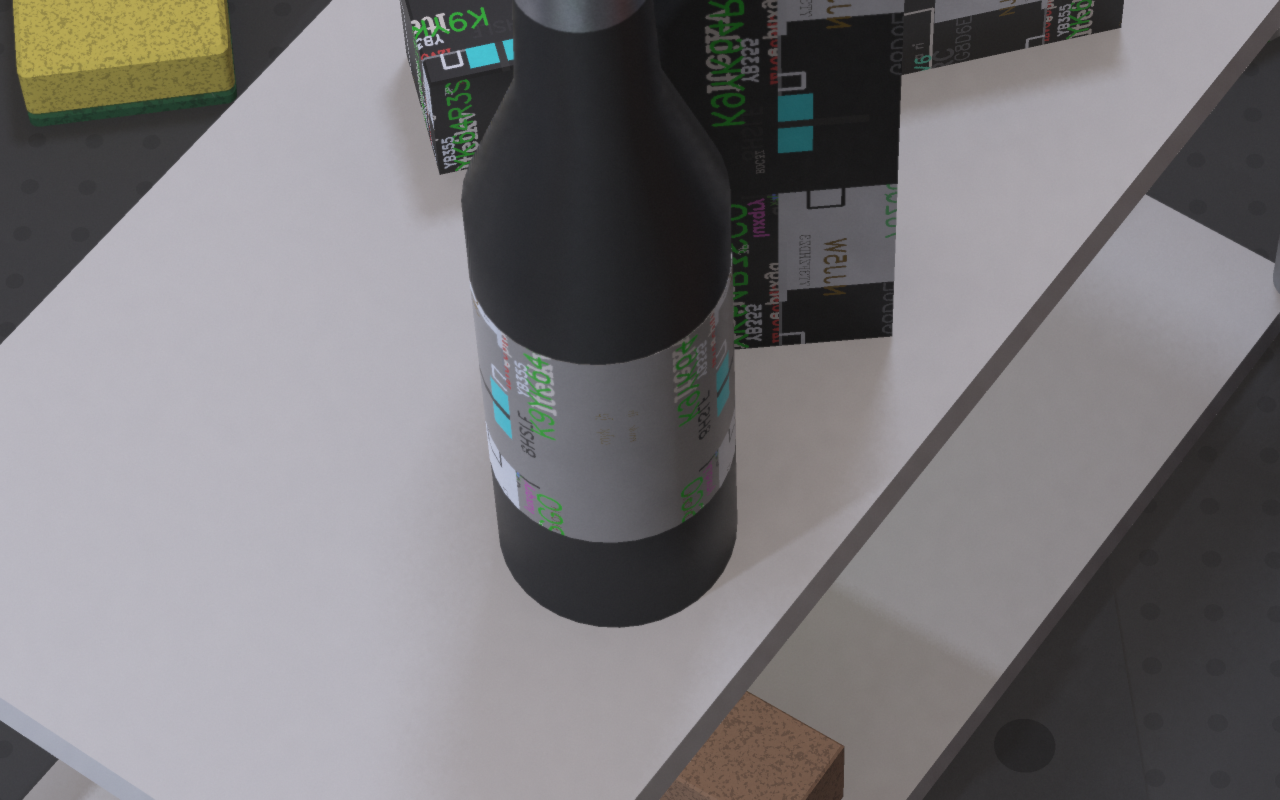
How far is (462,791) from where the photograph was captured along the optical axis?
0.98 meters

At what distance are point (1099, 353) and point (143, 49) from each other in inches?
12.96

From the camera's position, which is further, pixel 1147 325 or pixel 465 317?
pixel 1147 325

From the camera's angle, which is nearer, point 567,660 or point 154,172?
point 567,660

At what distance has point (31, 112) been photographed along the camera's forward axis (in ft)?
4.42

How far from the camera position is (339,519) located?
3.349 ft

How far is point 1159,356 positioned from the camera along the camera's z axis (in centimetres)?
127.2

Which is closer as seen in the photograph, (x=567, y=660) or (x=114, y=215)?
(x=567, y=660)

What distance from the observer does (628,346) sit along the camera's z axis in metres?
0.90

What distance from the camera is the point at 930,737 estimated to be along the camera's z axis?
1.20m

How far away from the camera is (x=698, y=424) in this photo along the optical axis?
0.94 meters

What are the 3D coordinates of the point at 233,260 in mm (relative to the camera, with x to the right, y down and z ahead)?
(-107, -37, 1067)

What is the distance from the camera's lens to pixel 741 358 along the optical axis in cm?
104.4

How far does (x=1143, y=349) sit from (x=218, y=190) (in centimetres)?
33.5

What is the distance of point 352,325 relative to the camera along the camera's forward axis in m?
1.05

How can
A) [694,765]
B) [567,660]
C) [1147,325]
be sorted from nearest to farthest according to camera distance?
[567,660] → [694,765] → [1147,325]

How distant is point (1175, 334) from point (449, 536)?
1.122 feet

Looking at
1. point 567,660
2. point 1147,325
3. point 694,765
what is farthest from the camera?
point 1147,325

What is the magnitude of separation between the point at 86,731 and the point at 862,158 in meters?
0.23

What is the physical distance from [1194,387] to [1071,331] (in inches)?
1.69

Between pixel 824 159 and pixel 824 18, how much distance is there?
5.4 centimetres

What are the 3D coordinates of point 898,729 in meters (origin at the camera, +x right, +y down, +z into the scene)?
(0.076, 0.097, 1.201)

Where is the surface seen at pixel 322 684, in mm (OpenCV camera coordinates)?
(-78, 70, 994)
